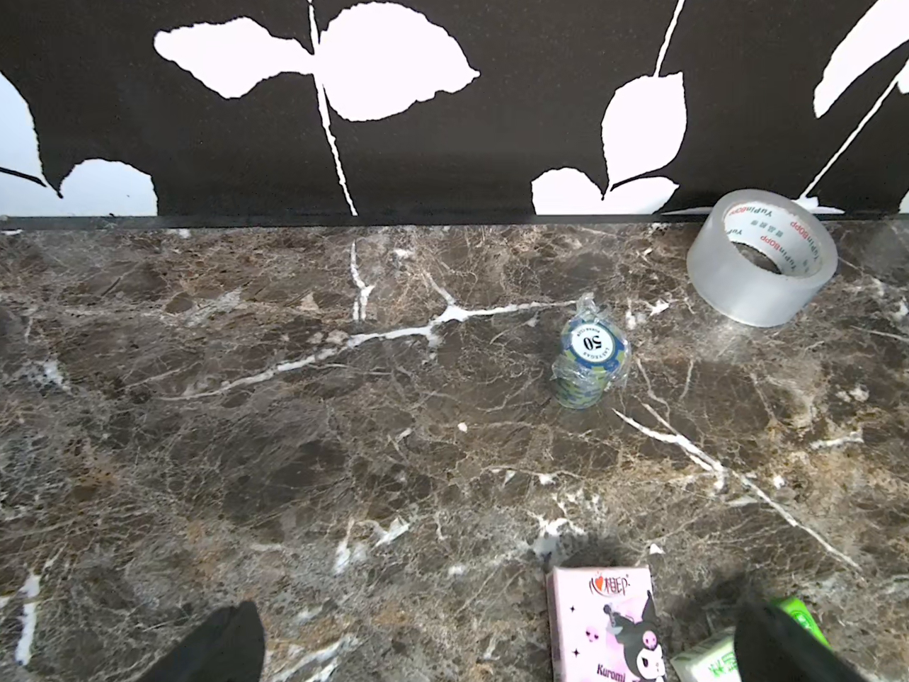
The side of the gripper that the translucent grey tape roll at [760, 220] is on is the right.
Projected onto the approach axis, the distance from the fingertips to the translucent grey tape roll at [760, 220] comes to 34.7 centimeters.
